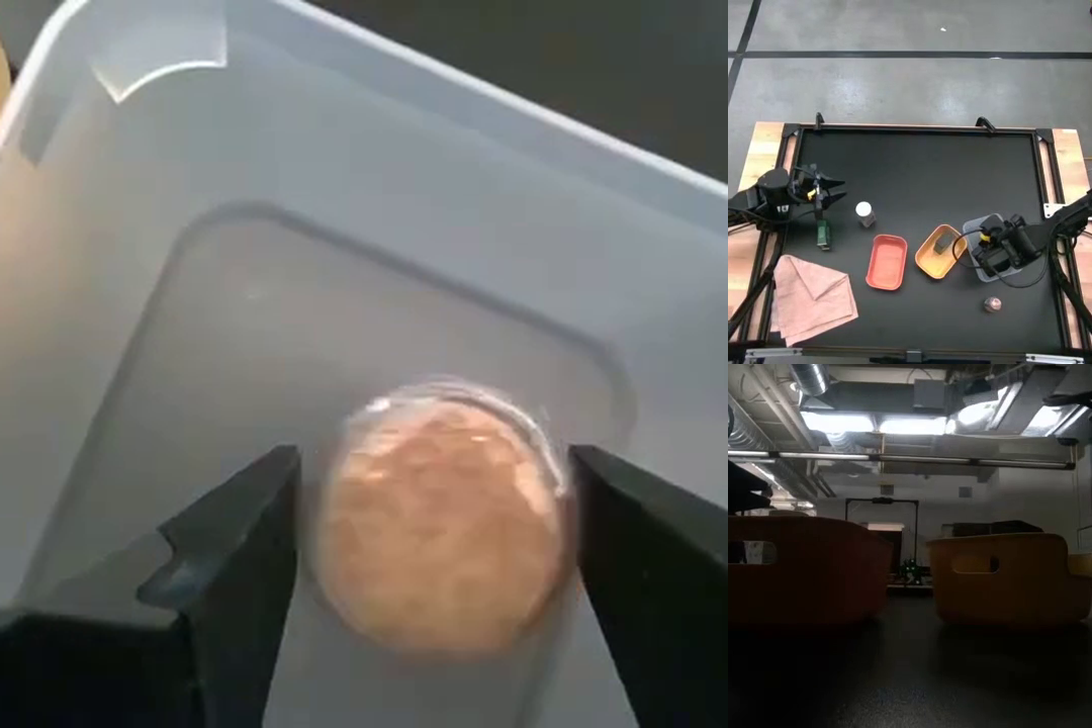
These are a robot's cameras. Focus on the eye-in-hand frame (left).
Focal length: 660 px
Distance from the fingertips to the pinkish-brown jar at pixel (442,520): 0.027 metres.
